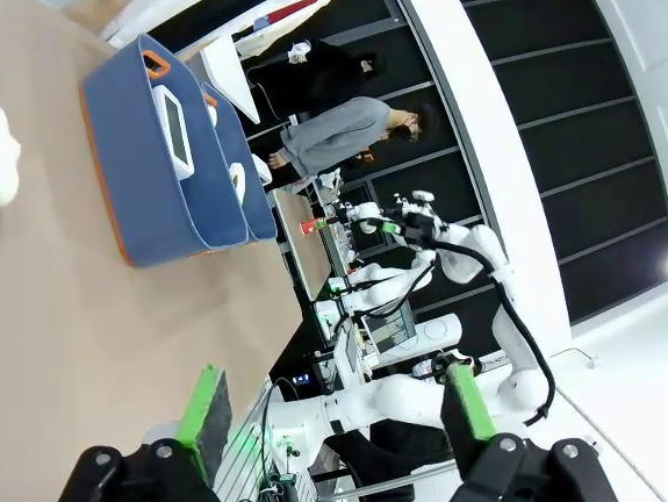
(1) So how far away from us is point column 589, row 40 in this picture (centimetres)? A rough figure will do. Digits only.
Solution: 387
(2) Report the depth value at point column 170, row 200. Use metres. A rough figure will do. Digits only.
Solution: 0.40
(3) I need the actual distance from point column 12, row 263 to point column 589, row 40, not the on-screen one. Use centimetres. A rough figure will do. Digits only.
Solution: 547
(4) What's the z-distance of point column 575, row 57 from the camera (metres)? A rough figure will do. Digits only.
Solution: 3.91
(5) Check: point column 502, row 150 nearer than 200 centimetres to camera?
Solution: no
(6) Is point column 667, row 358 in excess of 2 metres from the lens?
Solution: yes
